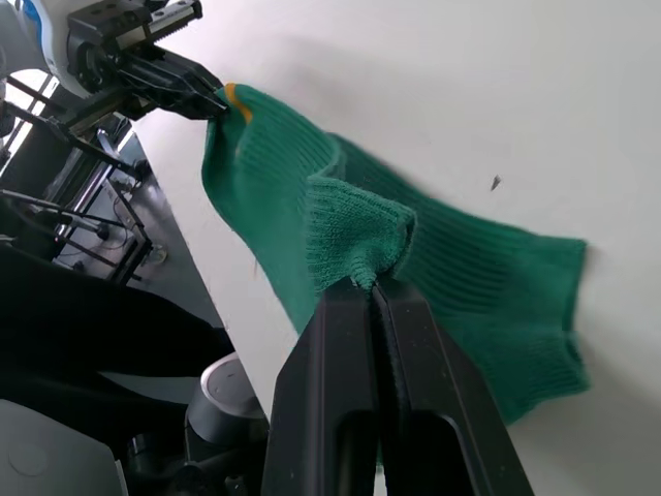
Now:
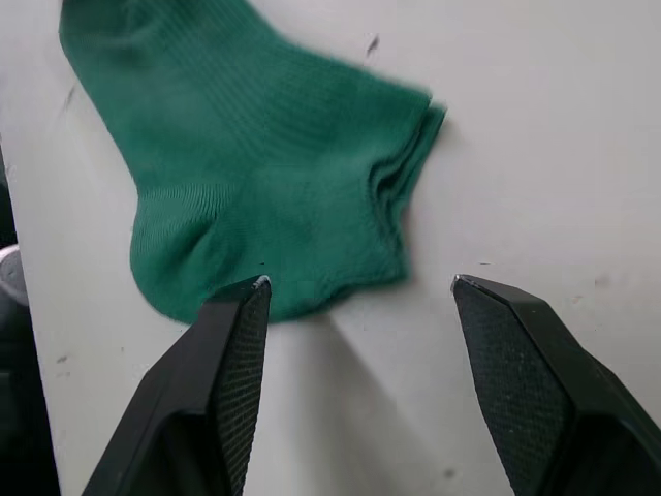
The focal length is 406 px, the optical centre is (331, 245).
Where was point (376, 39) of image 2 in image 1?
[497, 179]
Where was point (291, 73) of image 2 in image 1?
[435, 224]
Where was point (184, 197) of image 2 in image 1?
hidden
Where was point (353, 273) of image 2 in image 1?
[539, 389]
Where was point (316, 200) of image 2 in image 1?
[489, 331]
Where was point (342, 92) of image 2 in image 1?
[483, 236]
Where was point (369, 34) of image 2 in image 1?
[489, 177]
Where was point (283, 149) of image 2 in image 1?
[447, 288]
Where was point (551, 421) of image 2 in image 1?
on the gripper
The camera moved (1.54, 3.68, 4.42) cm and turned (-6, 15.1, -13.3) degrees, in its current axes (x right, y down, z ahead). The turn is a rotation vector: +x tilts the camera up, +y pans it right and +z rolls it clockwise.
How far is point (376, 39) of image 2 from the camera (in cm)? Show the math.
Same point in image 1: (497, 179)
Lens distortion: small
Without the rotation = (497, 179) rotated by (6, -15.1, 13.3) degrees = (399, 167)
Disparity in y = 167 - 39 = 128 px
Pixels from centre = 167 - 245 = -78 px
Depth = (focal length * move down - pixels from centre * move ahead) / disparity = (406 * 3.68 - (-78) * 4.42) / 128 = (1494.08 - (-344.76)) / 128 = 1838.84 / 128 = 14.4 cm
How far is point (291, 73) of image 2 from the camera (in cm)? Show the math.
Same point in image 1: (435, 224)
Lens distortion: small
Without the rotation = (435, 224) rotated by (6, -15.1, 13.3) degrees = (334, 194)
Disparity in y = 194 - 73 = 121 px
Pixels from centre = 194 - 245 = -51 px
Depth = (focal length * move down - pixels from centre * move ahead) / disparity = (406 * 3.68 - (-51) * 4.42) / 121 = (1494.08 - (-225.42)) / 121 = 1719.5 / 121 = 14.2 cm
